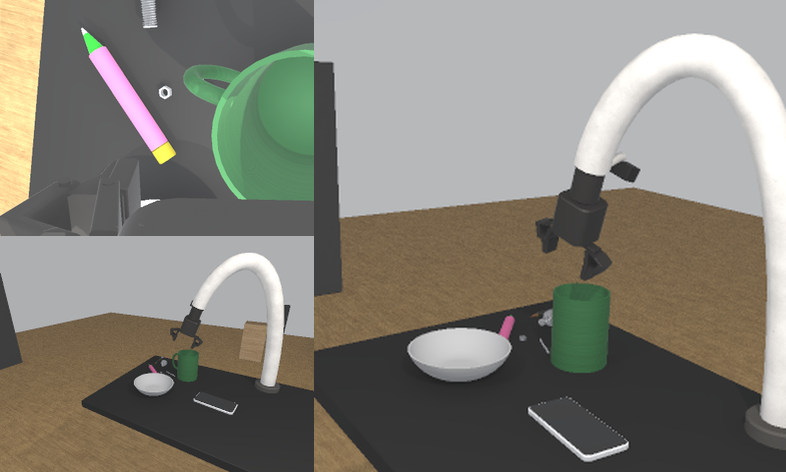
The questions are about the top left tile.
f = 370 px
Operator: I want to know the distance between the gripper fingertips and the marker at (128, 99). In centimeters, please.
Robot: 18.9
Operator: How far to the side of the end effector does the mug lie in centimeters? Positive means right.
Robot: +6.3
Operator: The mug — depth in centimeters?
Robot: 28.7
